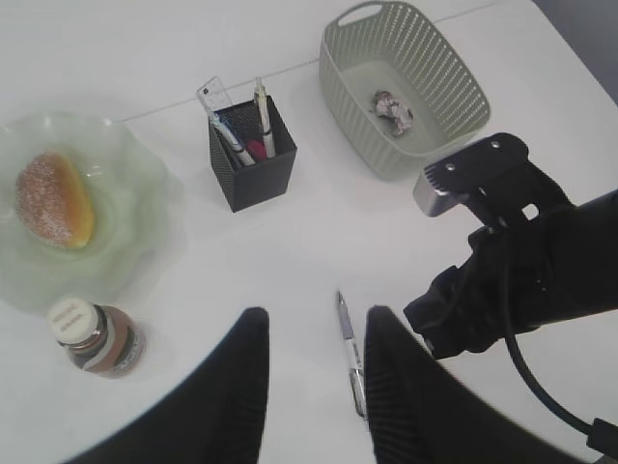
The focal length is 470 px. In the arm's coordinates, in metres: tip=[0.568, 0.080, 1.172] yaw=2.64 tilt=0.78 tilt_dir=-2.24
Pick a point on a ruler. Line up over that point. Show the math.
Ruler: at (214, 107)
Going straight down, the gripper lands at: (247, 399)
Offset right in the image: about -0.053 m
Offset up in the image: about 0.272 m
Image right, in the arm's axes = (cos(yaw), sin(yaw)) = (cos(2.64), sin(2.64)) = (-0.877, 0.481)
Image up, in the arm's axes = (-sin(yaw), cos(yaw)) = (-0.481, -0.877)
Move = offset right * image right + offset up * image up = -0.053 * (-0.877, 0.481) + 0.272 * (-0.481, -0.877) = (-0.084, -0.264) m
New position = tip + move = (0.568, 0.080) + (-0.084, -0.264) = (0.484, -0.184) m
Distance to move = sqrt((-0.084)^2 + (-0.264)^2) = 0.277 m
Lined up to begin with (within 0.02 m)? 0.277 >= 0.02, so no
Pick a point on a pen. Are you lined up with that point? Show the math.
Pen: at (350, 362)
Going straight down, the gripper lands at: (247, 399)
Offset right in the image: about 0.110 m
Offset up in the image: about 0.037 m
Image right, in the arm's axes = (cos(yaw), sin(yaw)) = (cos(2.64), sin(2.64)) = (-0.877, 0.481)
Image up, in the arm's axes = (-sin(yaw), cos(yaw)) = (-0.481, -0.877)
Move = offset right * image right + offset up * image up = 0.110 * (-0.877, 0.481) + 0.037 * (-0.481, -0.877) = (-0.114, 0.020) m
New position = tip + move = (0.568, 0.080) + (-0.114, 0.020) = (0.454, 0.100) m
Distance to move = sqrt((-0.114)^2 + 0.020^2) = 0.116 m
Lined up (within 0.02 m)? 0.116 >= 0.02, so no
